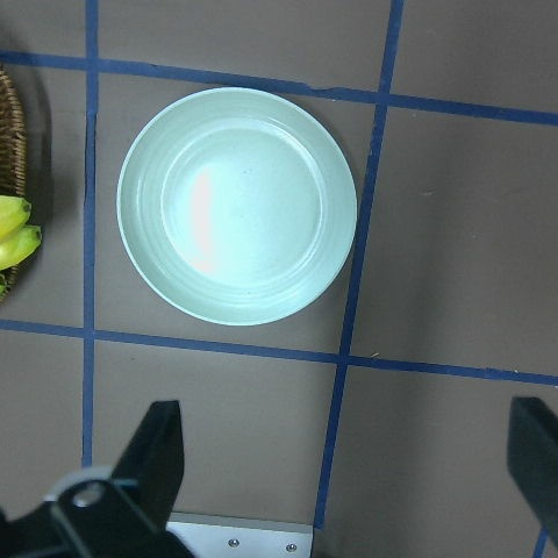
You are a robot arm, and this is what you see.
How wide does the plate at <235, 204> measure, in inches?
Maybe 7.7 inches.
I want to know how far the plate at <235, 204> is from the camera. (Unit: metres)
I'd estimate 0.462 metres.
